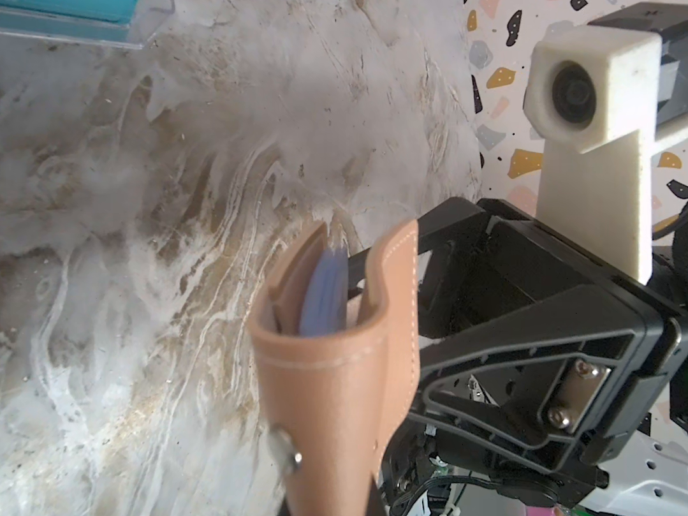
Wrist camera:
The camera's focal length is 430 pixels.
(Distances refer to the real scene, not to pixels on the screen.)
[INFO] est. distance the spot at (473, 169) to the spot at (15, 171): 20.6 in
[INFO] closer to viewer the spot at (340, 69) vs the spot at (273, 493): the spot at (273, 493)
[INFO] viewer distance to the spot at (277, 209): 11.3 in
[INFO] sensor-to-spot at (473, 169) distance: 23.1 in
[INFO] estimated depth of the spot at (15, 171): 6.6 in
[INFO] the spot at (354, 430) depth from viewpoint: 2.5 in
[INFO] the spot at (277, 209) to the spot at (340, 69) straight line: 5.3 in
